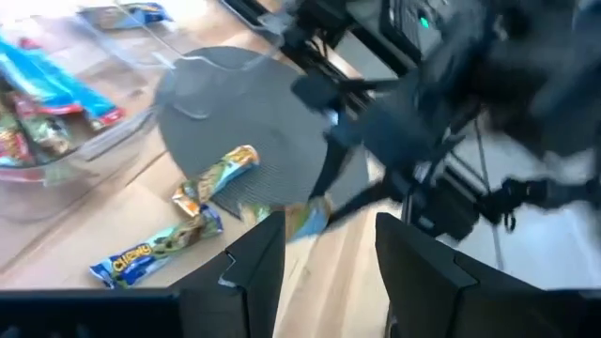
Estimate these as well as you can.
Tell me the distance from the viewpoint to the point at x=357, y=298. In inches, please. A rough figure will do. 16 inches
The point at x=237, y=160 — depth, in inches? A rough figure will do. 16 inches
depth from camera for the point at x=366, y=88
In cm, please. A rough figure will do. 68 centimeters
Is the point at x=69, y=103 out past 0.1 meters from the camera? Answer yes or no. Yes
